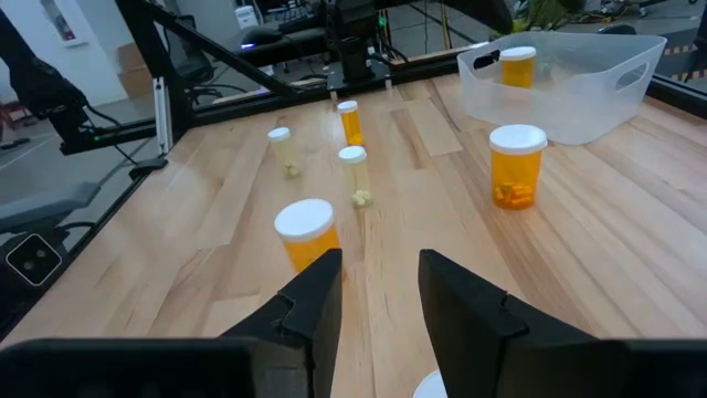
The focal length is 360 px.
Tell me which of the point at 488,245 and the point at 587,90 sits nearer to the lens. Tell me briefly. The point at 488,245 is closer to the camera.
Compute the depth of the point at 521,149 in camera coordinates. Tell me briefly. Close to 29 cm.
Compute the depth of the point at 148,286 in camera coordinates. Tell me briefly. It's roughly 34 cm from the lens.
Is the point at 569,266 more in the foreground than the point at 667,121? Yes.
Is the point at 64,240 less than 70 cm from the camera? Yes.
